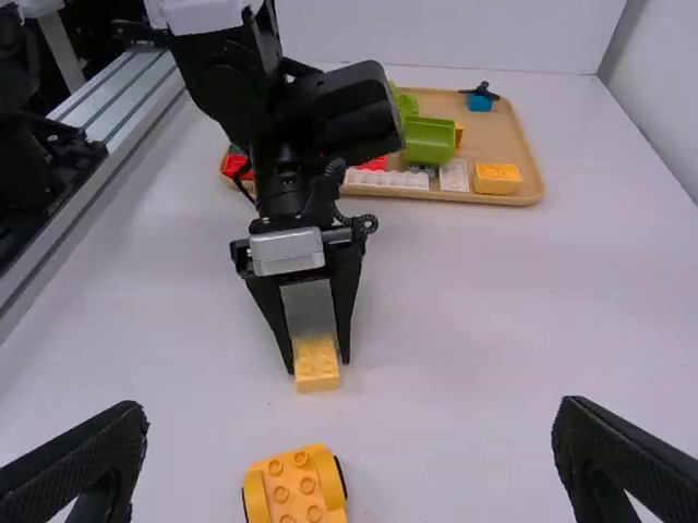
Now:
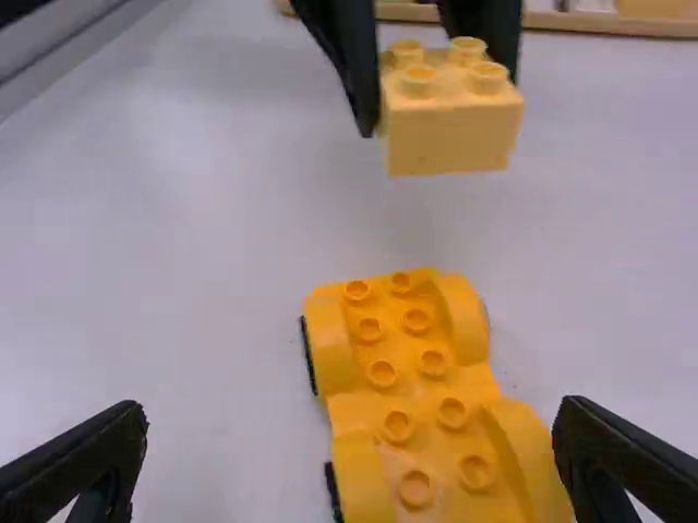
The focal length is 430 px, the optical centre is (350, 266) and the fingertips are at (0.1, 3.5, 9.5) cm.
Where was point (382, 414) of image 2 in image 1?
out of view
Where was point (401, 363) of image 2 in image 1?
[297, 514]
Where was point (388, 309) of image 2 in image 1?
[292, 479]
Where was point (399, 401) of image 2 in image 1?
out of view
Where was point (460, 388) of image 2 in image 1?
out of view
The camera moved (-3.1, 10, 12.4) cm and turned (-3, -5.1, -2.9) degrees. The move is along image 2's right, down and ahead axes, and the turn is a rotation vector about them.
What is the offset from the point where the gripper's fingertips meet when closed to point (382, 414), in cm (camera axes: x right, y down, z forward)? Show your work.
Same point in image 1: out of view, so can't triangulate
Depth ≈ 12.3 cm
Right of the camera = (x − centre x) × depth ÷ focal length = (382 − 350) × 12.3 ÷ 430 = 0.9 cm
Down from the camera = (y − centre y) × depth ÷ focal length = (414 − 266) × 12.3 ÷ 430 = 4.2 cm
Offset = (right, down, depth) − fingertips = (0.9, 4.2, 12.3) − (0.1, 3.5, 9.5) = (0.8, 0.7, 2.8) cm
Is that point where the fingertips would close? no
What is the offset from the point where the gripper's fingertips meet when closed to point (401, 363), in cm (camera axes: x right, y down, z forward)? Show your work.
Same point in image 1: (297, 514)
Lens distortion: small
Without the rotation = (297, 514) rotated by (3, 5.1, 2.9) degrees = (325, 481)
Parallax in y = 481 − 363 = 118 px
Pixels from centre = 481 − 266 = 215 px
Depth = (focal length × move down − pixels from centre × move ahead) ÷ parallax = (430 × 10 − 215 × 12.4) ÷ 118 = (4300 − 2666) ÷ 118 = 1634 ÷ 118 = 13.8 cm
Right of the camera = (x − centre x) × depth ÷ focal length = (401 − 350) × 13.8 ÷ 430 = 1.6 cm
Down from the camera = (y − centre y) × depth ÷ focal length = (363 − 266) × 13.8 ÷ 430 = 3.1 cm
Offset = (right, down, depth) − fingertips = (1.6, 3.1, 13.8) − (0.1, 3.5, 9.5) = (1.5, -0.4, 4.3) cm
Is that point where the fingertips would close? no
